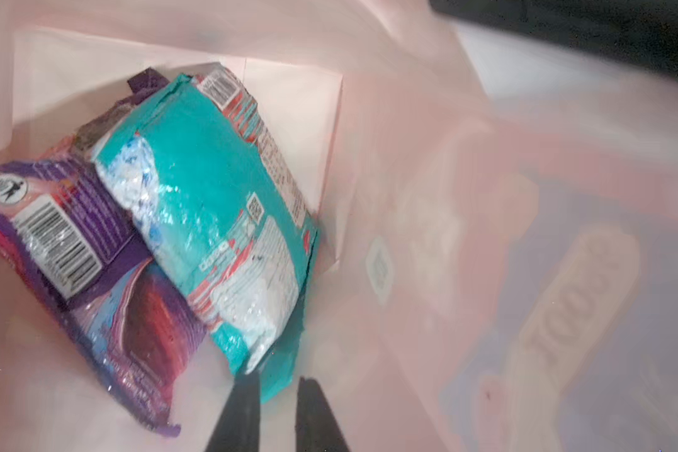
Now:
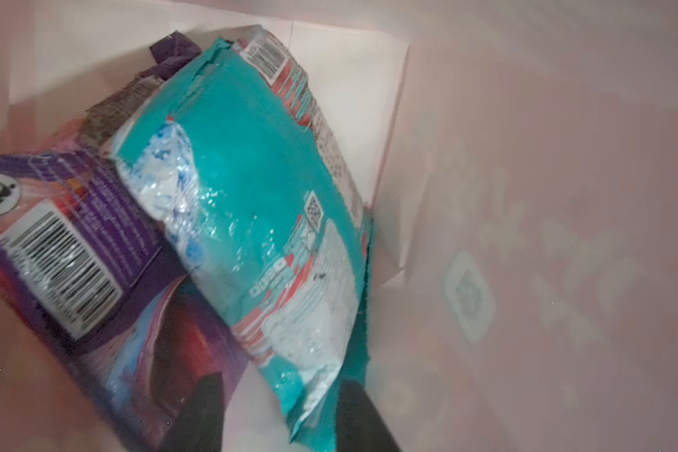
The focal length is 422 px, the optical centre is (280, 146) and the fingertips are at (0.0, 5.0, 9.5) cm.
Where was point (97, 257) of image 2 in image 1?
[83, 237]
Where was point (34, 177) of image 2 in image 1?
[37, 177]
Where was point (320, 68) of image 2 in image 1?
[269, 97]
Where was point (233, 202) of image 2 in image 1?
[186, 197]
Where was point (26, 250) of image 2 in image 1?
[31, 229]
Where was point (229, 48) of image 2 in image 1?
[188, 81]
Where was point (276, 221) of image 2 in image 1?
[220, 213]
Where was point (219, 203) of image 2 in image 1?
[174, 197]
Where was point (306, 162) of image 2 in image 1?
[249, 170]
